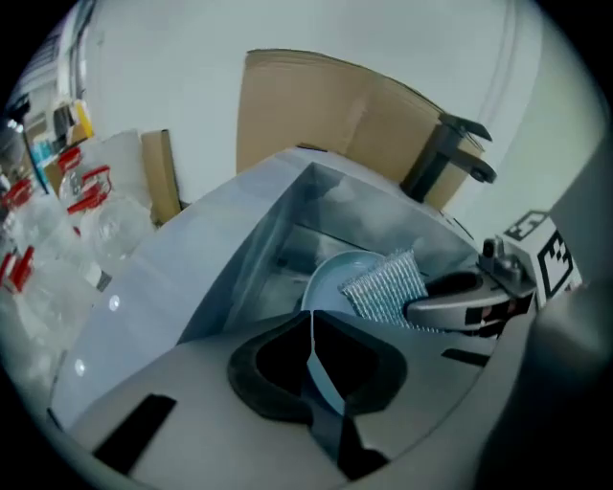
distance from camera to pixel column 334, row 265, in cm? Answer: 22.2
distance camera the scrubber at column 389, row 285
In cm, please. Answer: 12.5
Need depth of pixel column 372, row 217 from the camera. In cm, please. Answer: 24.4
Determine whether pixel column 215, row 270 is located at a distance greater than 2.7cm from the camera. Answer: yep
